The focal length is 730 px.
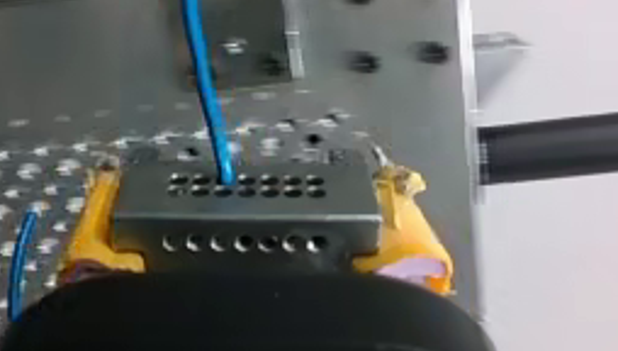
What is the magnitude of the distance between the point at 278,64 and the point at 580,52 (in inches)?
6.14

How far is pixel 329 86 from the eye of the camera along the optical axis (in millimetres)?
354

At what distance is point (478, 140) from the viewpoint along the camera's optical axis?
0.39 meters

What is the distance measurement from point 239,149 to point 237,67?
1.60 inches

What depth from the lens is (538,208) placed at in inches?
16.26

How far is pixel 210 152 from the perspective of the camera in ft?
1.15

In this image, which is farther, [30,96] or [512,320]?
[512,320]

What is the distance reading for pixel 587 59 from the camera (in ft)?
1.26

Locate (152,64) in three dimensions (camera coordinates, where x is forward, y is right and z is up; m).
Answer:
(0.338, -0.073, 0.052)

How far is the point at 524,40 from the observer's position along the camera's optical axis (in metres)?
0.38

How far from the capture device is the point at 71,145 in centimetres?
34.8

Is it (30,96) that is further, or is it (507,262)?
(507,262)

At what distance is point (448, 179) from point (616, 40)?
0.11 m

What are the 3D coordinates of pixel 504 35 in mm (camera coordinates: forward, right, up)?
(376, 97, 70)

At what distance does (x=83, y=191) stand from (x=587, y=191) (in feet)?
0.87

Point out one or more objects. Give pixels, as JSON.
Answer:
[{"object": "connector", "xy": [242, 205]}]

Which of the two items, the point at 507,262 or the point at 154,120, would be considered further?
the point at 507,262

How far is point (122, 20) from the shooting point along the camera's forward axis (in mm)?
333
